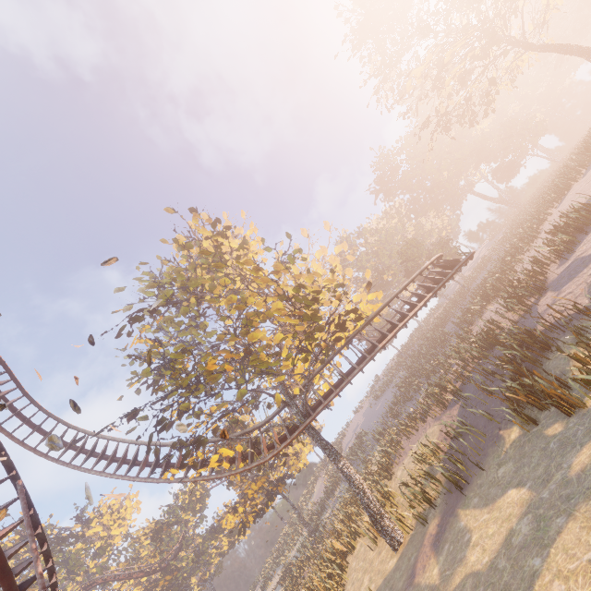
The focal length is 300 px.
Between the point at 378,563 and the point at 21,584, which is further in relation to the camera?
the point at 378,563

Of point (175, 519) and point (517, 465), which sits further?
point (175, 519)

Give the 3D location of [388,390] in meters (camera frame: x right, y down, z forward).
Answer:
(16.06, 16.38, 51.12)

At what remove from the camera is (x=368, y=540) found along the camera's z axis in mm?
17250

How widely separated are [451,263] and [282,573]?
145 ft

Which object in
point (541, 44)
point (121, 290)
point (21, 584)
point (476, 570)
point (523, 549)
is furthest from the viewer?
point (541, 44)

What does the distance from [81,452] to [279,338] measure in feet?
59.4

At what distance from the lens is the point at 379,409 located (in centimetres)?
4628

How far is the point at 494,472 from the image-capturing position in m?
9.95

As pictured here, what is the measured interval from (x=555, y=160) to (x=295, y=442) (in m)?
63.0

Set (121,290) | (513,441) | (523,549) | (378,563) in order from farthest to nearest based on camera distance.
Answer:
1. (121,290)
2. (378,563)
3. (513,441)
4. (523,549)

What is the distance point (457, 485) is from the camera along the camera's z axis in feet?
36.4

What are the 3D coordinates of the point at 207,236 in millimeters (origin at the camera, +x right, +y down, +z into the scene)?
(-5736, -3814, 19219)

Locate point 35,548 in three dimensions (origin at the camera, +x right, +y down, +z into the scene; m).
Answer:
(-8.67, 8.42, 9.85)

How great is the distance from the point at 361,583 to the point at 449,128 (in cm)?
3844

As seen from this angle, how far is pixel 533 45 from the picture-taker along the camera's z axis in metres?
25.1

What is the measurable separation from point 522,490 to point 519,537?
5.88ft

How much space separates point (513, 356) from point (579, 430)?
5.72 m

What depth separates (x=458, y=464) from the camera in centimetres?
1188

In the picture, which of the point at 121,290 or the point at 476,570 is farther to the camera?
the point at 121,290

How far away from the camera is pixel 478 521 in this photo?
28.7ft

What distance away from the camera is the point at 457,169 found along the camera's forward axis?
2340 inches

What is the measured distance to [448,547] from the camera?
9320mm
